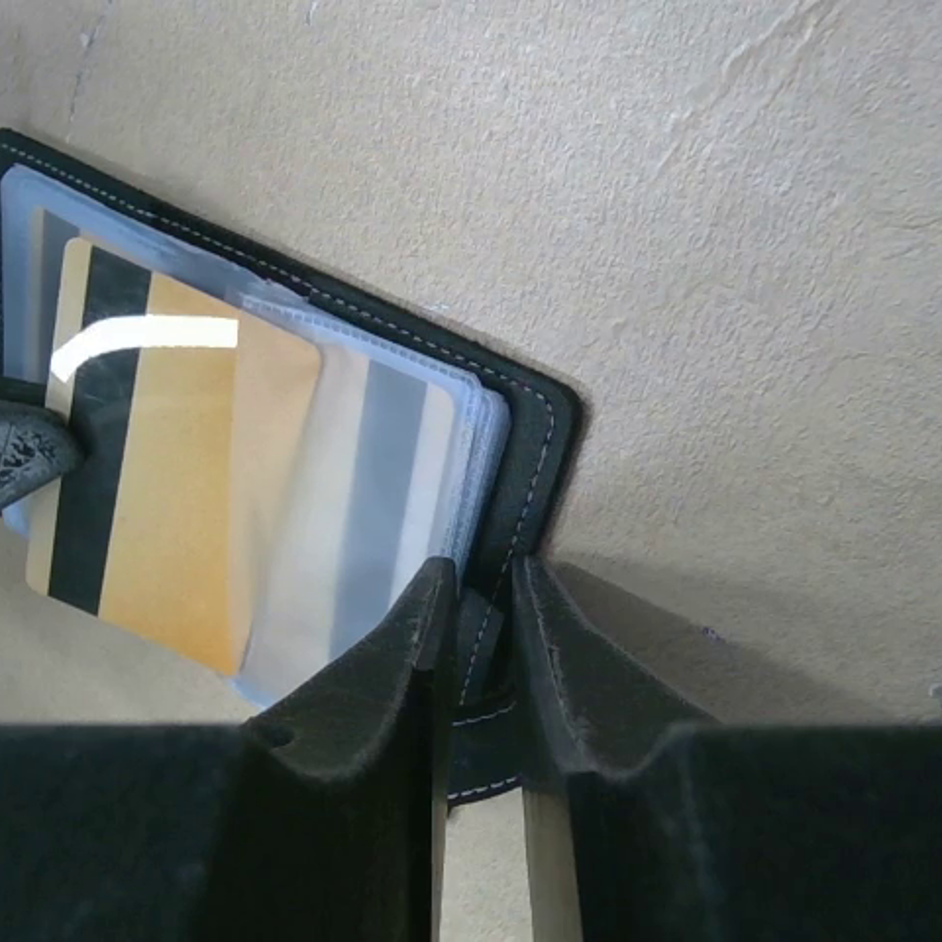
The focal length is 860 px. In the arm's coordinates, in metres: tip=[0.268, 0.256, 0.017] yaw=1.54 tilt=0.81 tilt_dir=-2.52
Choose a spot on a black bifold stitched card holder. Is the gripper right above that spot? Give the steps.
Black bifold stitched card holder: pixel (442, 422)
Going straight down, the gripper lands at: (481, 572)
Gap right in the image ≈ -0.005 m
Gap up in the image ≈ 0.027 m
Image right, in the arm's axes = (cos(yaw), sin(yaw)) = (cos(1.54), sin(1.54)) = (0.031, 1.000)
Image up, in the arm's axes = (-sin(yaw), cos(yaw)) = (-1.000, 0.031)
Move = gap right × image right + gap up × image up = -0.005 × (0.031, 1.000) + 0.027 × (-1.000, 0.031) = (-0.027, -0.004) m
New position = tip + move = (0.268, 0.256) + (-0.027, -0.004) = (0.241, 0.252) m
Distance to move = √((-0.027)² + (-0.004)²) = 0.027 m
Lined up (within 0.02 m)? 0.027 ≥ 0.02, so no
